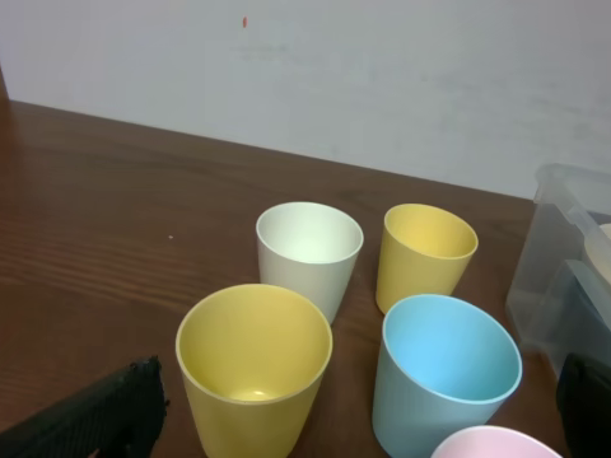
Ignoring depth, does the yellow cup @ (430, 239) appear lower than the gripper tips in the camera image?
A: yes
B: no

B

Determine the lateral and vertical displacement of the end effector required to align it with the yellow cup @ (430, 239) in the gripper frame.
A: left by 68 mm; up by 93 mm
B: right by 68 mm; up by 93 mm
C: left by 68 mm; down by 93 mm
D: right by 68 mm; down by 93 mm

D

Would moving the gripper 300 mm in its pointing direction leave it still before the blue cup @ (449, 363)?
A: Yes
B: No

B

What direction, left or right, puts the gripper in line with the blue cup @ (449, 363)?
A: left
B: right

B

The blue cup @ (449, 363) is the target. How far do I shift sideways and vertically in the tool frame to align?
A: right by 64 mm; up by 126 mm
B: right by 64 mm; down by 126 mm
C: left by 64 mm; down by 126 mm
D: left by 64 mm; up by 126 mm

B

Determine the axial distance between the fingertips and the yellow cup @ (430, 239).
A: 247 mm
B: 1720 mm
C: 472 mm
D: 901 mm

A

